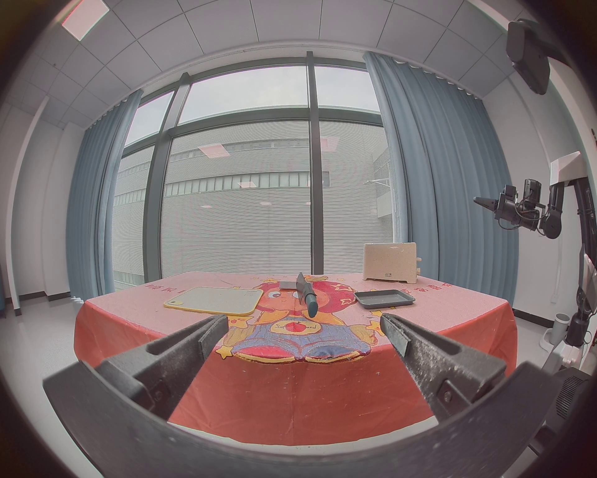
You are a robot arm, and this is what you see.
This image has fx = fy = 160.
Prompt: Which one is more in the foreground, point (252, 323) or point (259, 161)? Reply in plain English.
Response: Pretty sure it's point (252, 323).

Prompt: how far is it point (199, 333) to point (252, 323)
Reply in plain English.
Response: Straight line: 28.3 cm.

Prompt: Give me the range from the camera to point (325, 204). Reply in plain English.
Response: 118.8 cm, roughly.

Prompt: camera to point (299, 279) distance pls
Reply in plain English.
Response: Estimated at 53.0 cm.

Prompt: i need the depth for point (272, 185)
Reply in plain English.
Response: I'd estimate 120.4 cm.

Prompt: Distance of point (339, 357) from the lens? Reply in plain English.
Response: I'd say 21.1 cm.

